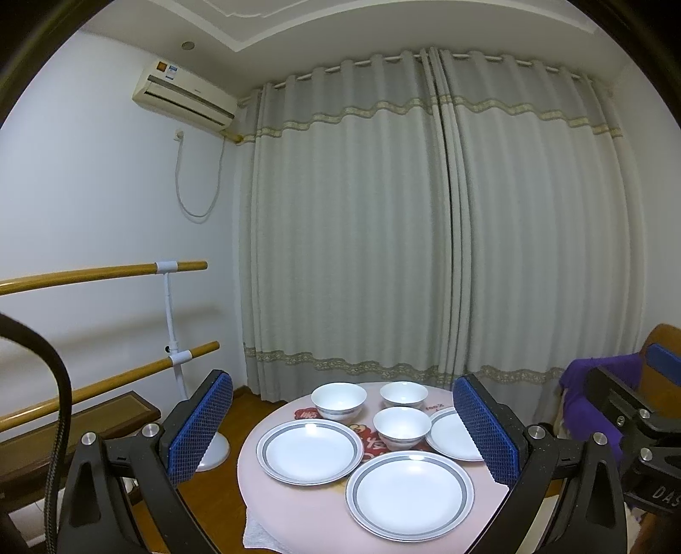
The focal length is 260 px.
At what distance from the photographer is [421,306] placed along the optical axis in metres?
1.406

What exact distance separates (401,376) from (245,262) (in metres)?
1.344

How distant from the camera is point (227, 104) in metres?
1.545

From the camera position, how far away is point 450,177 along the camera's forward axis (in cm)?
120.4

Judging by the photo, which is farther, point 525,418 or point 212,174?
point 212,174

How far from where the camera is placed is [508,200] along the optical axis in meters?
1.125

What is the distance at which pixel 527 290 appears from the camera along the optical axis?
1.171m

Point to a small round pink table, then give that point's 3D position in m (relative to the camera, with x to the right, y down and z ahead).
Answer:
(298, 507), at (-0.070, 0.348, 0.348)

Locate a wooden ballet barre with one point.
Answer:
(102, 273)

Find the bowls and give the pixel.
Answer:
[339, 399]

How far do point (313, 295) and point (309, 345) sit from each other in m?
0.347

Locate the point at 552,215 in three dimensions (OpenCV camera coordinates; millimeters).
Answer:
(1085, -421, 1030)

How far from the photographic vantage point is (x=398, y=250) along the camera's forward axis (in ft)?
4.742

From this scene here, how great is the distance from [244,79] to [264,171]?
836mm

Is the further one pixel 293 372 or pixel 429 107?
pixel 293 372

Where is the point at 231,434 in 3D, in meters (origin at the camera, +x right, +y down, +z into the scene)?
(-0.725, 0.903, 1.535)

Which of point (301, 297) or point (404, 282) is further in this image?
point (301, 297)

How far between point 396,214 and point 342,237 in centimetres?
34.6

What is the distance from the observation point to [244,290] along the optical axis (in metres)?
1.968

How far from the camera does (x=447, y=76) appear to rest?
3.546 ft
